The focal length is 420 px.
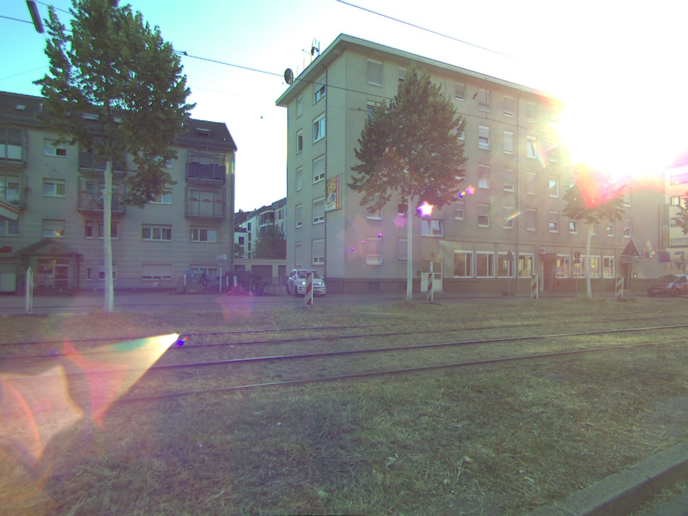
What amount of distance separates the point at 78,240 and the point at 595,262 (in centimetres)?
4256

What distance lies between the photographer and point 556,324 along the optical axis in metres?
11.7

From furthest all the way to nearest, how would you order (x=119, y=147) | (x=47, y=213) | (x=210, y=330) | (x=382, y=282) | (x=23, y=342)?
(x=47, y=213)
(x=382, y=282)
(x=119, y=147)
(x=210, y=330)
(x=23, y=342)

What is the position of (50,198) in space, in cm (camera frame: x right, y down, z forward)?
(-2195, -425, 3059)

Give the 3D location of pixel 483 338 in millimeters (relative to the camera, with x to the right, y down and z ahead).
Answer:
(2843, 1573, 8799)

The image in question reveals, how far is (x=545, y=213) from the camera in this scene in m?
34.4

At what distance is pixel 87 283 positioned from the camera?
1157 inches

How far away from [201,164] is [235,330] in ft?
93.2

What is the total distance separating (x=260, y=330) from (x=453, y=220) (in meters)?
22.7

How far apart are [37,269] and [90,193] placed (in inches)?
269

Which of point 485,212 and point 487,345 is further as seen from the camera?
point 485,212

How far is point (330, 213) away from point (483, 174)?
12.3 metres

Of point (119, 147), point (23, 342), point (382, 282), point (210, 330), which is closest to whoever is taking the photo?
point (23, 342)

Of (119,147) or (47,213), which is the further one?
(47,213)

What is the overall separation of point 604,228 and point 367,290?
25891 millimetres

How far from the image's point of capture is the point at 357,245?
25.9 meters

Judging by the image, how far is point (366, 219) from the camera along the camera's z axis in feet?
85.9

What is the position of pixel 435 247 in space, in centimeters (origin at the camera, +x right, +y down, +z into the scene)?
(617, -64, 2898)

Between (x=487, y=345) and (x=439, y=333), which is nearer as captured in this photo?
(x=487, y=345)

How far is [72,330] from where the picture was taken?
8610mm

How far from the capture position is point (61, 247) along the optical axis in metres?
30.9

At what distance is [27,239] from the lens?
2992 cm

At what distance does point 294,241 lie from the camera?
3212cm
